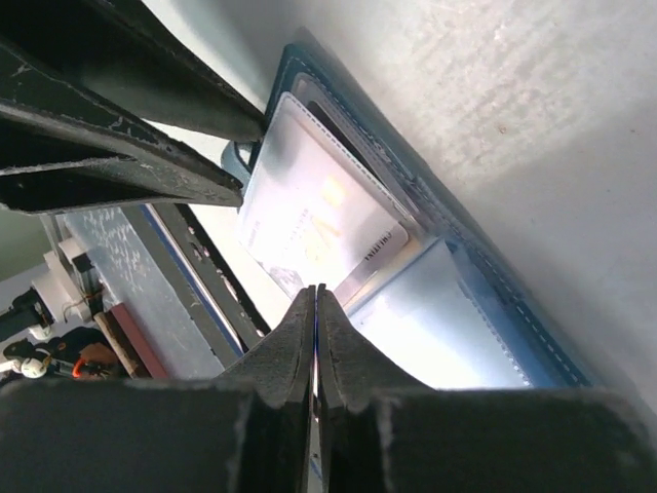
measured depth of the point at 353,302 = 16.2 centimetres
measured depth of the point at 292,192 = 15.4 centimetres
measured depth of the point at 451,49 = 10.2 centimetres
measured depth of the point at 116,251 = 50.8 centimetres
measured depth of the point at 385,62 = 11.7 centimetres
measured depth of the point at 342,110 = 13.0 centimetres
